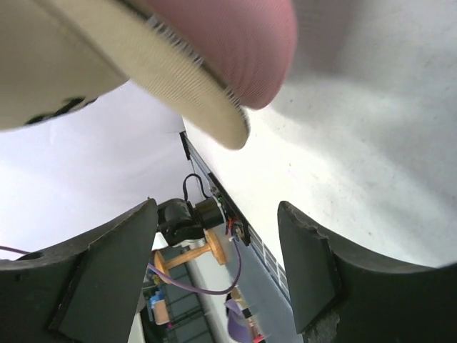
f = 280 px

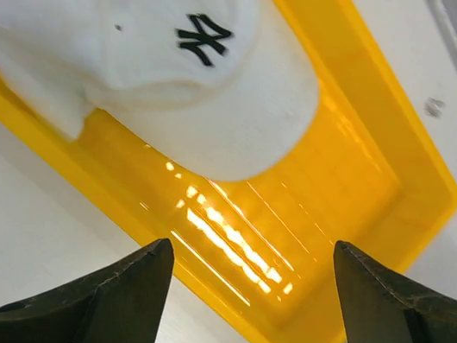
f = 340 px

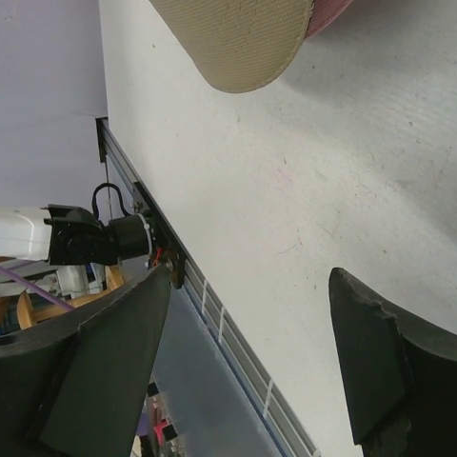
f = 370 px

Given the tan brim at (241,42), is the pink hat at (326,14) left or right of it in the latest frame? right
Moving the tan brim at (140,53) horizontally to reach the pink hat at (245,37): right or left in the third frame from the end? right
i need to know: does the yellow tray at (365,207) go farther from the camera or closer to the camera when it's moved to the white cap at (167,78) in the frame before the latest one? closer
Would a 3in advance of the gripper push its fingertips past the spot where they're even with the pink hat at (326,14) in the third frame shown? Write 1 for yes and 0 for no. 1
